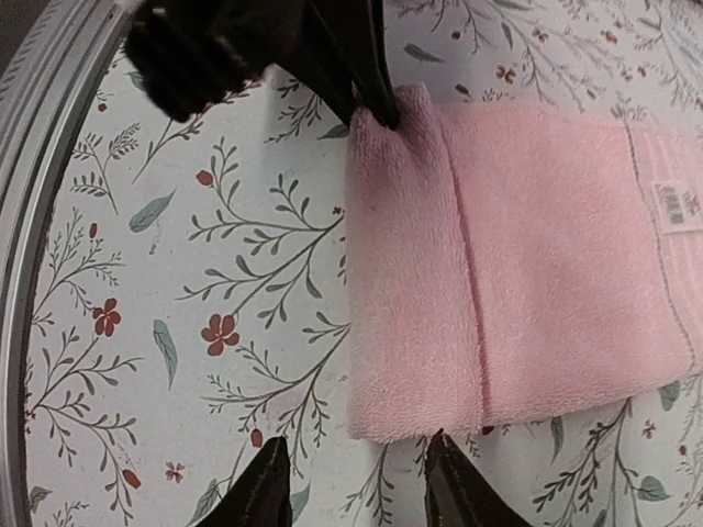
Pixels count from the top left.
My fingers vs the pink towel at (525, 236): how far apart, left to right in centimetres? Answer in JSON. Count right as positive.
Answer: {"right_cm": 7.5}
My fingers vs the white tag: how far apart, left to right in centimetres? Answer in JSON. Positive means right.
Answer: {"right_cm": 19.4}
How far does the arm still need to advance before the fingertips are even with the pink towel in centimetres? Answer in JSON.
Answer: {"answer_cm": 8.1}
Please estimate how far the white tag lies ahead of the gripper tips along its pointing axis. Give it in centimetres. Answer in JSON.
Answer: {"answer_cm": 10.1}
